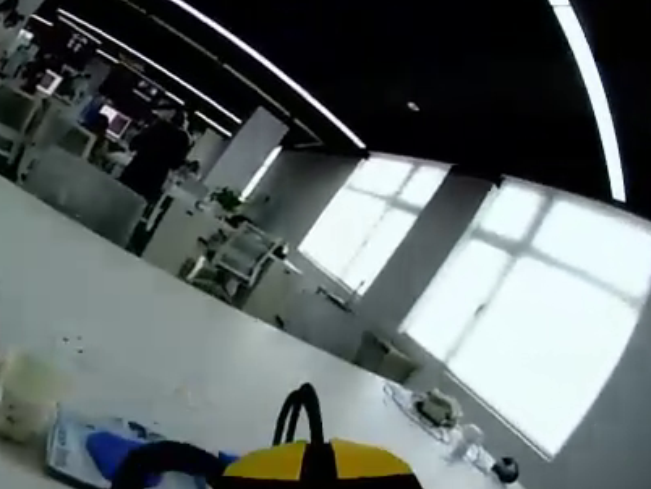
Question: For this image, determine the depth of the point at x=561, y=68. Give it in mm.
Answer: 1751 mm

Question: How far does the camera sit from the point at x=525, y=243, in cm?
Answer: 251.3 cm

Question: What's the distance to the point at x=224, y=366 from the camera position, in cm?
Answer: 71.6 cm

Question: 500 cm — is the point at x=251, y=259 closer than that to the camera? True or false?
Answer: True

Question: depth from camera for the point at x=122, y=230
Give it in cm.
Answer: 99.5 cm

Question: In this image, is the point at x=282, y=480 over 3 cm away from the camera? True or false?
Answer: True

